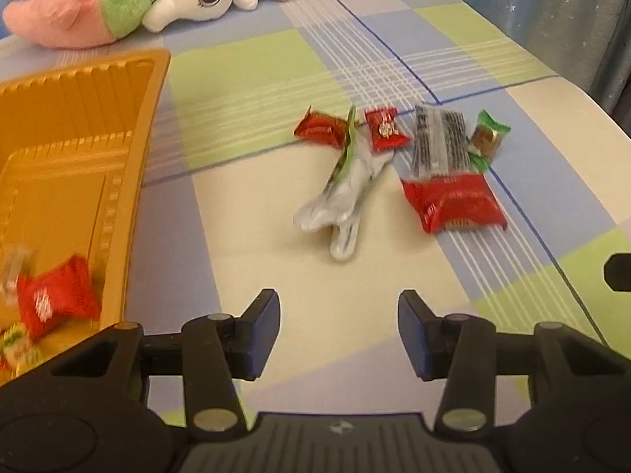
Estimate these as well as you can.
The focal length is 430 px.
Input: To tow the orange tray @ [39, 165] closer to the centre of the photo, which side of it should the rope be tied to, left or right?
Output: right
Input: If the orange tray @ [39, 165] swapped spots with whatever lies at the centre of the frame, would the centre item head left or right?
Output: left
